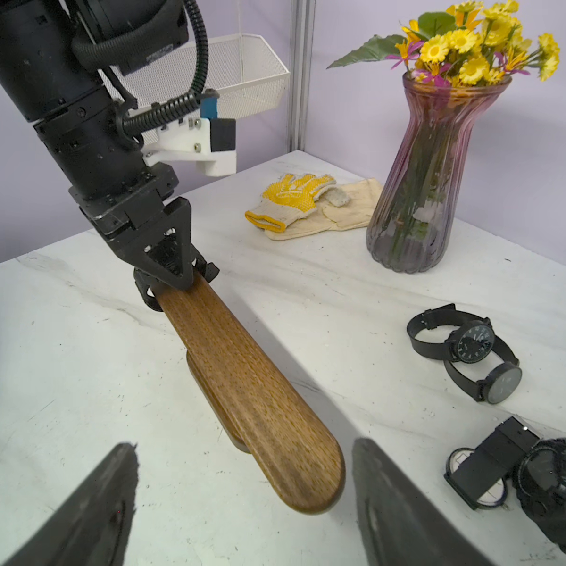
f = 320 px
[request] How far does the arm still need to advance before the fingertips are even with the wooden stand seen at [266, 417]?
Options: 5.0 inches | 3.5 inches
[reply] 3.5 inches
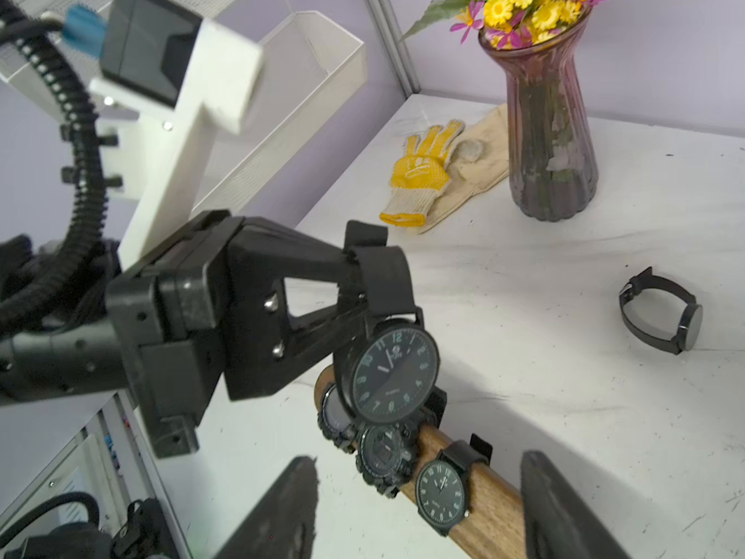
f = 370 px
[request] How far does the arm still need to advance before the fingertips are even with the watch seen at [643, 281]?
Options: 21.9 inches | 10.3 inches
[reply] 10.3 inches
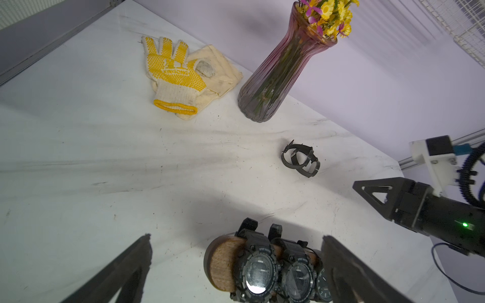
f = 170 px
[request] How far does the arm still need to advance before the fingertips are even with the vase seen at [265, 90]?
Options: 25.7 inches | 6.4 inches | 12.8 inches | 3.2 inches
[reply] 12.8 inches
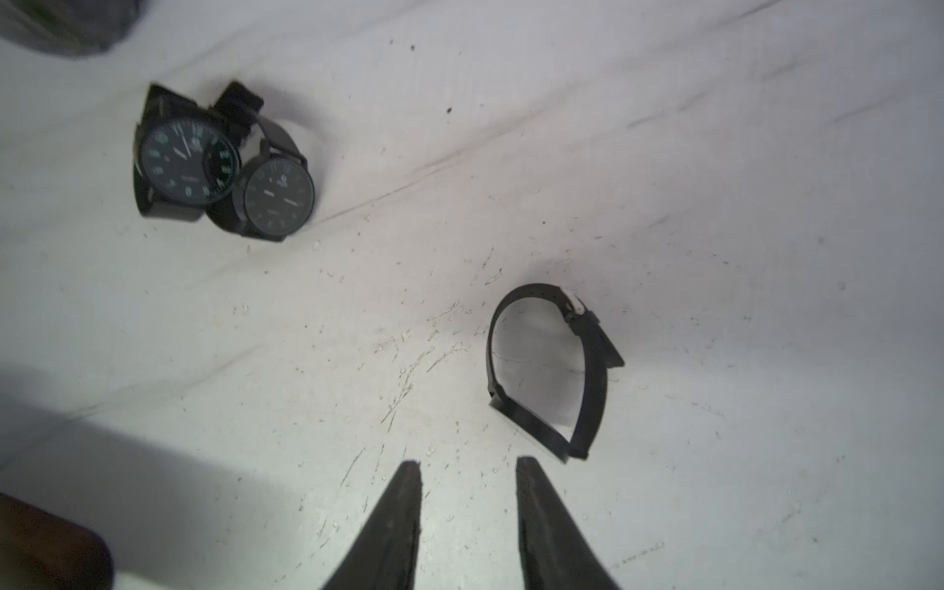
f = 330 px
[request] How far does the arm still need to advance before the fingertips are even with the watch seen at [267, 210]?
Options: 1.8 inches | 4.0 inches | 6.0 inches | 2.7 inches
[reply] 4.0 inches
